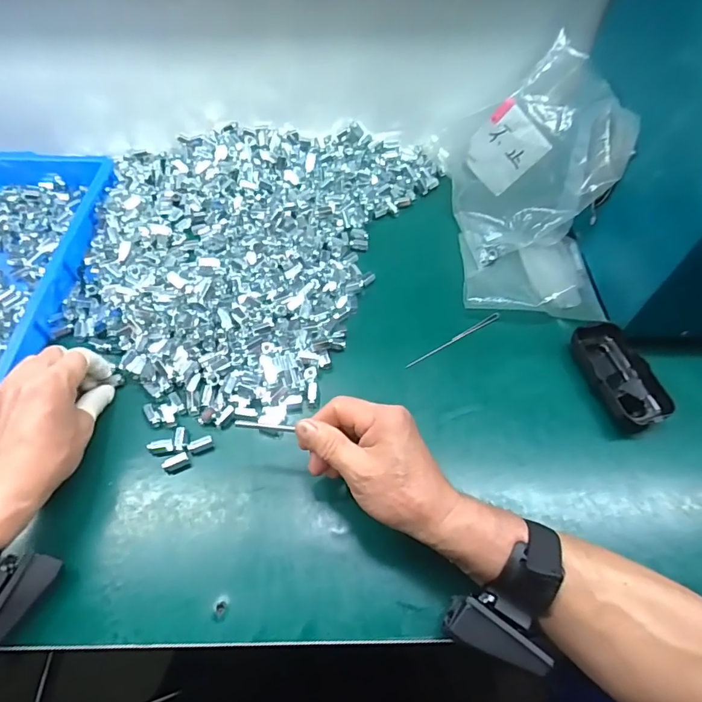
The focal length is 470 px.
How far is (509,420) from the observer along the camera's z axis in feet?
1.45

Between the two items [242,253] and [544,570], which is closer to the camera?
[544,570]

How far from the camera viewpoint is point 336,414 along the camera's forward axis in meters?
0.36

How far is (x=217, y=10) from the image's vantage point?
0.56 metres

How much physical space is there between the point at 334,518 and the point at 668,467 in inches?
12.12

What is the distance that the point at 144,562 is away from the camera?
369mm

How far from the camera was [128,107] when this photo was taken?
61.4cm

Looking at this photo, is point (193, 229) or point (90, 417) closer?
point (90, 417)

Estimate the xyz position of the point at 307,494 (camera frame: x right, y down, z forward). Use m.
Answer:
(-0.038, 0.124, 0.404)

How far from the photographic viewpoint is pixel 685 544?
1.297 feet

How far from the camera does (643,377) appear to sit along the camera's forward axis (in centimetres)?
45.3

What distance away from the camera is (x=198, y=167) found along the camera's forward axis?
0.61 meters

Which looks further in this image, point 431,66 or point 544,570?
point 431,66

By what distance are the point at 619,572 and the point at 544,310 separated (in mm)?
281

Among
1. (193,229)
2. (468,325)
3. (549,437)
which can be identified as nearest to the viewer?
(549,437)

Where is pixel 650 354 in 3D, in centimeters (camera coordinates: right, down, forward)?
(29.7, 0.3, 46.5)

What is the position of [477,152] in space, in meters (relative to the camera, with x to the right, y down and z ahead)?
(0.143, -0.225, 0.531)

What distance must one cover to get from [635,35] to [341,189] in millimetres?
346

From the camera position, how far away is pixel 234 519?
39.1cm

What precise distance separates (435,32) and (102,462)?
0.59 meters

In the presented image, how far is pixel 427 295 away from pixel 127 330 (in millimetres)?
321

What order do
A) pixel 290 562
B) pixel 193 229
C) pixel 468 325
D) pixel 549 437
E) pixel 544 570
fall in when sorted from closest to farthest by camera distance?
pixel 544 570 < pixel 290 562 < pixel 549 437 < pixel 468 325 < pixel 193 229

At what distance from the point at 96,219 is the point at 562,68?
58.1 cm
